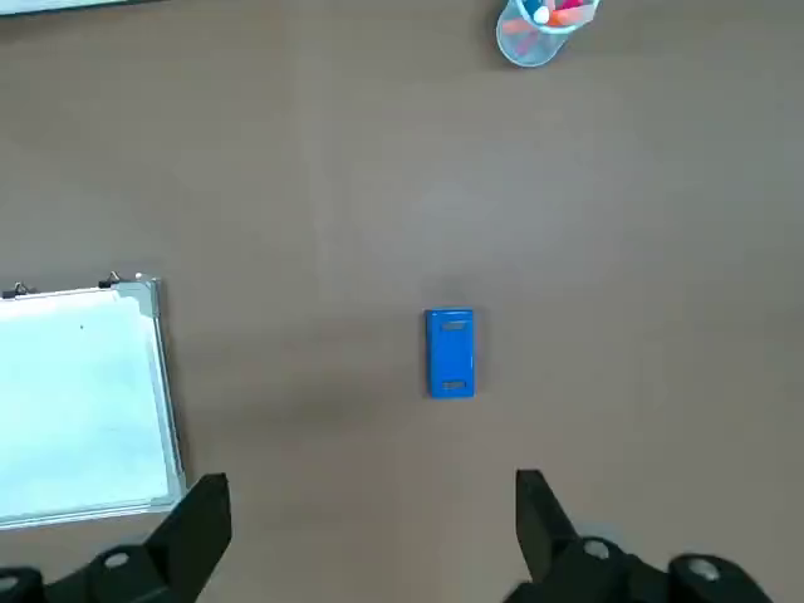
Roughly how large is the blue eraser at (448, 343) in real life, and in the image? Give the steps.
Real span ≈ 11.0 cm
Endpoints: (448, 308), (450, 397)
Span in pixels = sqrt((450 - 448)^2 + (397 - 308)^2) = 89 px
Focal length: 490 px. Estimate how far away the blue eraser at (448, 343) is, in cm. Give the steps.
Distance from the camera = focal length * real span / span in pixels = 490 * 11.0 / 89 = 60.6 cm
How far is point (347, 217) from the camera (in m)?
0.602
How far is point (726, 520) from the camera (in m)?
0.648
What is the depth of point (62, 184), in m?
0.591
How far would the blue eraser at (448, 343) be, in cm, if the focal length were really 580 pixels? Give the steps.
Distance from the camera = focal length * real span / span in pixels = 580 * 11.0 / 89 = 71.7 cm
